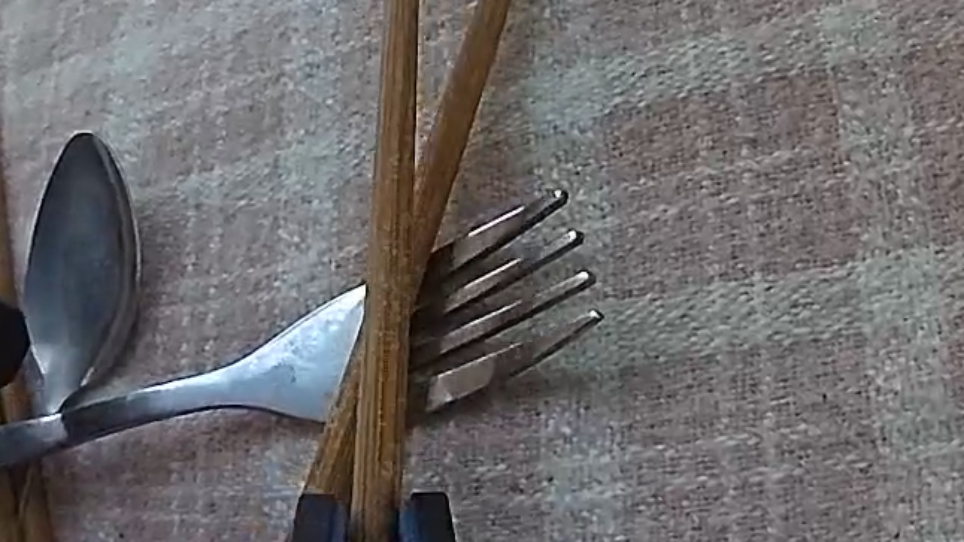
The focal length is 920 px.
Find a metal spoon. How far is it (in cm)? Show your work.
Pixel: (87, 244)
Opposite edges: (80, 133), (80, 393)
Span in the image = 393 - 133 = 260 px
True span ~ 5.2 cm
Distance = focal length * true span / span in the image = 920 * 5.2 / 260 = 18.4 cm
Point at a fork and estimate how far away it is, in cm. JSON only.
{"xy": [460, 311], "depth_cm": 13.8}
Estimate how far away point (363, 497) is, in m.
0.124
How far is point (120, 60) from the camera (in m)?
0.199
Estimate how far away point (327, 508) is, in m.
0.113
